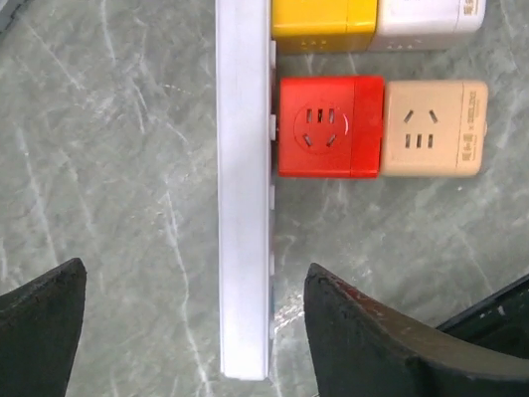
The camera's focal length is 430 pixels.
If you stuck a marker halfway between the white plastic power strip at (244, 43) and the beige cube adapter at (435, 109), which side of the marker would the white plastic power strip be on, right or left?
1. left
2. right
1
If this image were rotated 180 degrees, which side of the beige cube adapter at (435, 109) would the gripper be on, right or left?
1. left
2. right
2
Going to the white plastic power strip after the red cube adapter at (329, 106), would the gripper head left or right?
1. right
2. left
2
